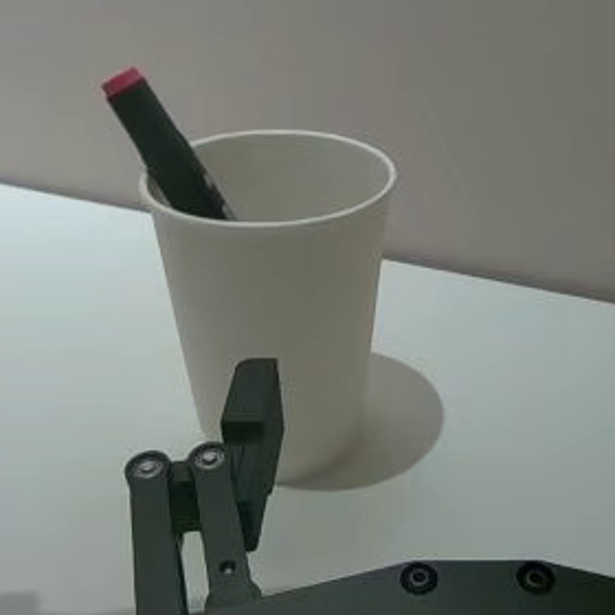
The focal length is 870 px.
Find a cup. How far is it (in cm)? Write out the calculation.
Location: (277, 282)
Opposite edges: (171, 288), (371, 316)
Apparent size = sqrt((371 - 171)**2 + (316 - 288)**2) = 202 px
True size ~ 7.0 cm
Distance from the camera = focal length * true size / apparent size = 870 * 7.0 / 202 = 30.1 cm
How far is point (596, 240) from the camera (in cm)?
44.9
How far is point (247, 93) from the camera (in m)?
0.492
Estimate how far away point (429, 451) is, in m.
0.343
